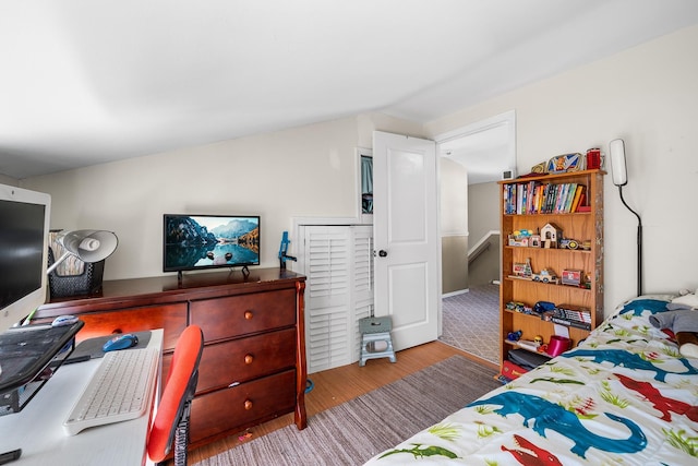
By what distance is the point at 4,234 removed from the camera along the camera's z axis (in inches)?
29.4

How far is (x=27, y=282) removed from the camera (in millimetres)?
851

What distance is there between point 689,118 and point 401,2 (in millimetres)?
1842

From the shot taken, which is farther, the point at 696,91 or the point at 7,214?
the point at 696,91

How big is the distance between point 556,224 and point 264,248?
7.30 ft

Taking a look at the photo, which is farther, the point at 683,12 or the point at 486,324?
the point at 486,324

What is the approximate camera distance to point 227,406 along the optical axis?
60.3 inches

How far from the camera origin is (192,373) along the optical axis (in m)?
0.77

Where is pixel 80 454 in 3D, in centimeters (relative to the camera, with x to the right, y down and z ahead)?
(-55, 46, 58)

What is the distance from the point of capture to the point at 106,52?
2.68ft

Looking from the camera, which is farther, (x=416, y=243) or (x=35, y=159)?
(x=416, y=243)

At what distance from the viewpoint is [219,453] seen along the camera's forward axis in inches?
60.6

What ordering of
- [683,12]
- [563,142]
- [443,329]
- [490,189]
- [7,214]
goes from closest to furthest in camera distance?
[7,214], [683,12], [563,142], [443,329], [490,189]

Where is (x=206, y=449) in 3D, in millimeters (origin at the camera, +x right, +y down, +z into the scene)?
(-798, 1211, 1573)

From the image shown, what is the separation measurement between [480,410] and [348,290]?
1685mm

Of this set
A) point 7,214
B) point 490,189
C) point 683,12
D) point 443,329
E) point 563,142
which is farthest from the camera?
point 490,189

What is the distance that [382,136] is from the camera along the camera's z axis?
2639 mm

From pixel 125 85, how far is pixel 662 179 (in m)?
2.80

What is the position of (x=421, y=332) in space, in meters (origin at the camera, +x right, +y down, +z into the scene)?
(0.75, 1.03, 2.90)

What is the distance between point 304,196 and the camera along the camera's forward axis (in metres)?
2.41

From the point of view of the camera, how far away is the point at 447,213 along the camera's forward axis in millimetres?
5004

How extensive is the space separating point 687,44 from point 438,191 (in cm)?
183

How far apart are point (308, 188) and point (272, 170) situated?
33 centimetres
